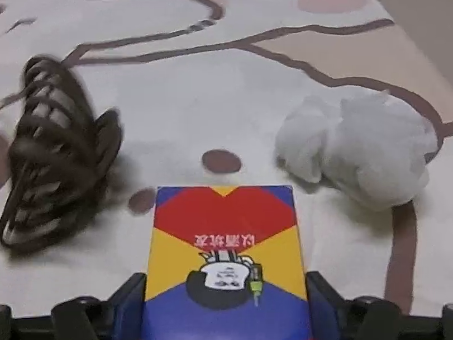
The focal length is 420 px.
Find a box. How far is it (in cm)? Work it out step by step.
Pixel: (225, 310)
Opposite edges: (146, 292), (305, 290)
Size in pixels = √((305 - 146)² + (292 - 290)²) = 159 px
Actual size ≈ 4.7 cm
Distance from the camera = focal length × actual size / size in pixels = 420 × 4.7 / 159 = 12.4 cm
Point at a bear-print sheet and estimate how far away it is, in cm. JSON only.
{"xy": [203, 45], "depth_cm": 30.0}
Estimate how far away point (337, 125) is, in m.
0.188
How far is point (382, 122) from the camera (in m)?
0.170
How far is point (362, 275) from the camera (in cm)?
16.3
